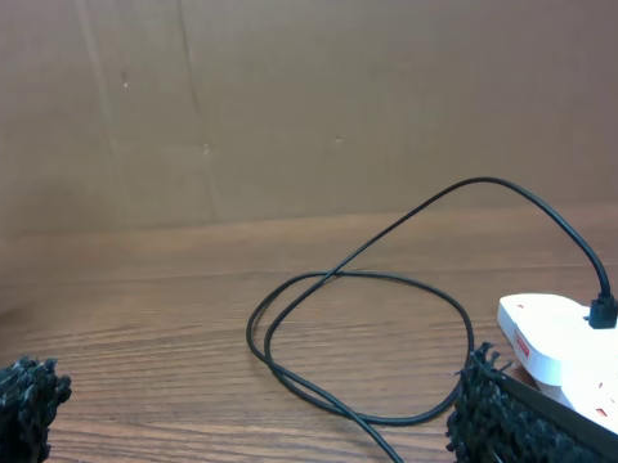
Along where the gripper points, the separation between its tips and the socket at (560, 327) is 16 centimeters.
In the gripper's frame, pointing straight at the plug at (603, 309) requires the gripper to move down.
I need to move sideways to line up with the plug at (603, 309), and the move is 22 centimeters right.
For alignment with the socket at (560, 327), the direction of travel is right.
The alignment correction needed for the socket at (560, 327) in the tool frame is 20 centimeters right and 11 centimeters down.
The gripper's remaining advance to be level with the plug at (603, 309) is 15 centimeters.
